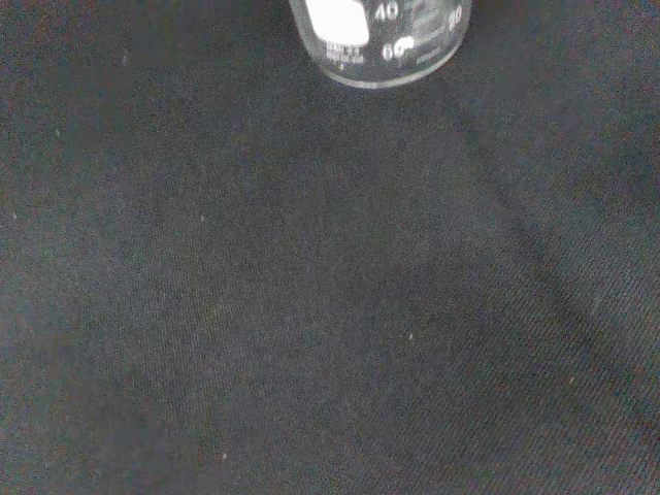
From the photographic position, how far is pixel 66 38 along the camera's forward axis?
0.22 metres

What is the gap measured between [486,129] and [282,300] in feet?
0.23

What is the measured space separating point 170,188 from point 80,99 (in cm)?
5.4

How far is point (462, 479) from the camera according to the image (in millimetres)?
119

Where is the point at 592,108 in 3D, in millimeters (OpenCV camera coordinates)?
(65, -35, 159)

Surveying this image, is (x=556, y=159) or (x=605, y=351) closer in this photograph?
(x=605, y=351)

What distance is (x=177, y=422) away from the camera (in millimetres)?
136

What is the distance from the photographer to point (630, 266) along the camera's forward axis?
0.14 metres

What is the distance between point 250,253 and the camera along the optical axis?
15.6cm

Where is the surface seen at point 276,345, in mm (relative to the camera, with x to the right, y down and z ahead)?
(-13, 22, 141)

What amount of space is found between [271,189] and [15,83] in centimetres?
10.8

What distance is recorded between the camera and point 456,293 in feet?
0.46

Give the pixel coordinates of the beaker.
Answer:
(383, 41)

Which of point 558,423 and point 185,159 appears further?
point 185,159

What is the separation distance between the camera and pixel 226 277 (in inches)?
6.04

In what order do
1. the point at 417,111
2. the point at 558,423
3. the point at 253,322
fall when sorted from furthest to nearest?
the point at 417,111, the point at 253,322, the point at 558,423

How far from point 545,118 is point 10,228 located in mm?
146

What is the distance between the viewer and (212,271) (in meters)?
0.15
